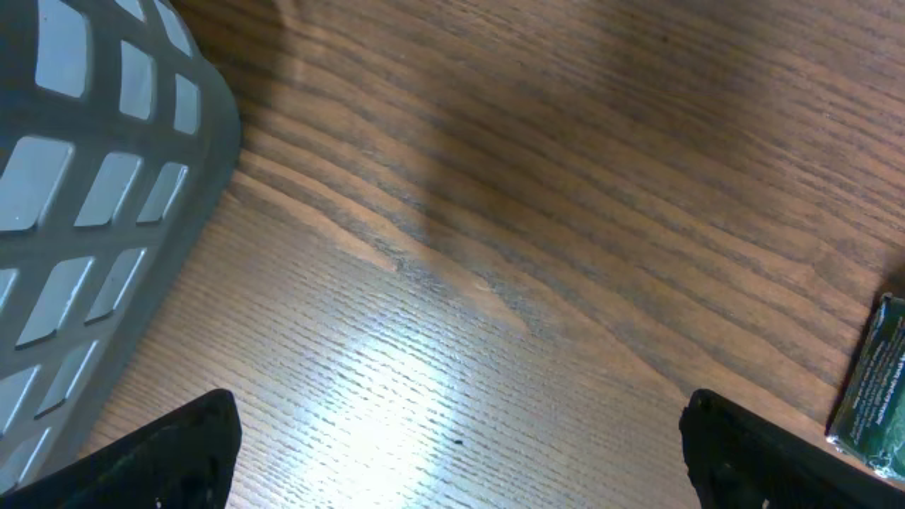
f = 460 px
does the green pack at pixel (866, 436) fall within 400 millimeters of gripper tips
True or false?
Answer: true
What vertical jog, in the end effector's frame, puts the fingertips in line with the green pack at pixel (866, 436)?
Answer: down by 64 millimeters
